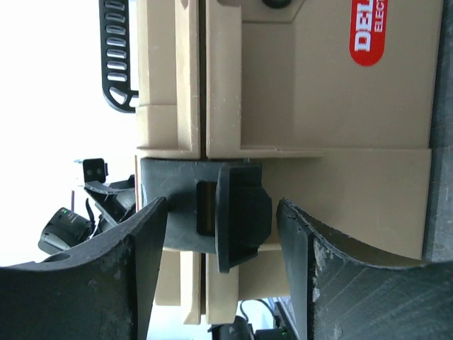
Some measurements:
1. Estimate how much forward motion is left before the fingertips draw level with the box at [318, 106]. (Unit: cm)
6.8 cm
2. right shift needed to reach the box at [318, 106]?
yes
